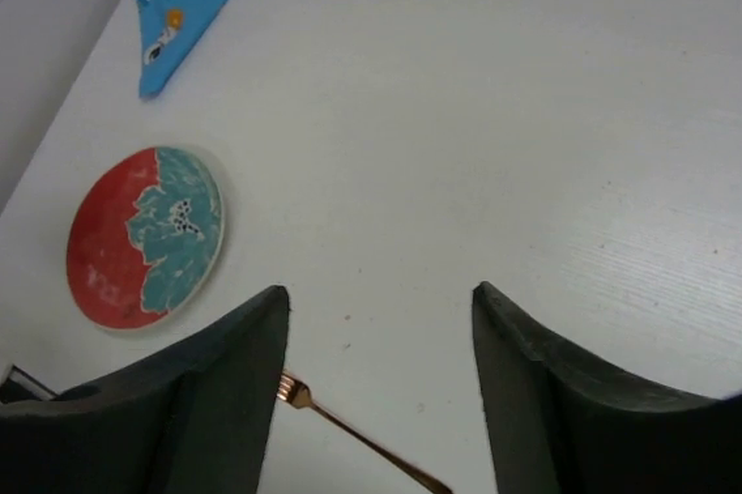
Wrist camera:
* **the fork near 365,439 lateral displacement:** Left 2.3cm.
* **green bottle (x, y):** Green bottle not visible.
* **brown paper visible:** No.
